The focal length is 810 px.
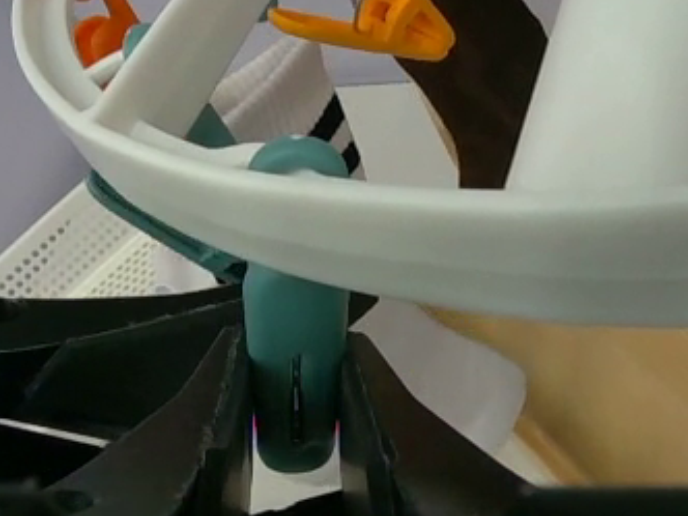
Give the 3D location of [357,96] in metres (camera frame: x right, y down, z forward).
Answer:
(0.013, -0.170, 0.852)

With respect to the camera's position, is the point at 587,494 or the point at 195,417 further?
the point at 195,417

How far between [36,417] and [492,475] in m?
0.128

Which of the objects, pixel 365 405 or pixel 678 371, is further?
pixel 678 371

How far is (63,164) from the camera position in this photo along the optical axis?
98.3cm

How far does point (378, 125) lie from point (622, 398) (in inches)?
14.80

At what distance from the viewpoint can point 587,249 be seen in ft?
0.327

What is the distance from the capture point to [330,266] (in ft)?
0.340

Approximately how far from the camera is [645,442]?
53.3 cm

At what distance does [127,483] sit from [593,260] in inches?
2.36

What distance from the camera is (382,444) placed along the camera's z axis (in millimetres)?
92

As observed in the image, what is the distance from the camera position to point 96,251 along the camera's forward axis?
2.807 feet

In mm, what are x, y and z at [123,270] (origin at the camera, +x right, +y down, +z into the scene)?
(-233, 13, 845)

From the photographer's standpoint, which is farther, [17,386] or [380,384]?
[17,386]

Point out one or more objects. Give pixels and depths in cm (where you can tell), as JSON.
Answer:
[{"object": "hanger", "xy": [465, 239]}, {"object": "teal clip", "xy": [297, 340], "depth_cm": 12.4}]

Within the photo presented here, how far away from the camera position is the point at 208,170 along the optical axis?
0.357ft

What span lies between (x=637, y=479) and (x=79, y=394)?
43.5 centimetres

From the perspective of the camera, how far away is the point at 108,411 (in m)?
0.184
